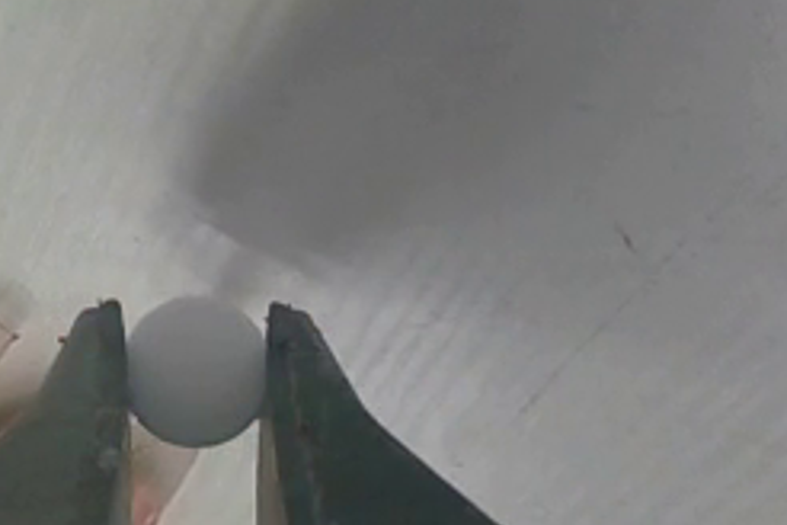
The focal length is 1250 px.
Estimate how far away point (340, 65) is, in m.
0.142
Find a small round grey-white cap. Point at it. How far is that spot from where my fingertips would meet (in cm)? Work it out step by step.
Where the fingertips would meet: pixel (203, 337), depth ≈ 14.9 cm
Small round grey-white cap: pixel (196, 369), depth ≈ 13.6 cm
Forward = object depth - fingertip depth = 13.6 - 14.9 = -1.3 cm
Right of the fingertips ≈ -0.1 cm
Down from the fingertips ≈ 0.2 cm
Total distance = sqrt(forward^2 + right^2 + down^2) = sqrt((-1.3)^2 + (-0.1)^2 + 0.2^2) = 1.3 cm
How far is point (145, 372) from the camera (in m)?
0.135
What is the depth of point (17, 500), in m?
0.089
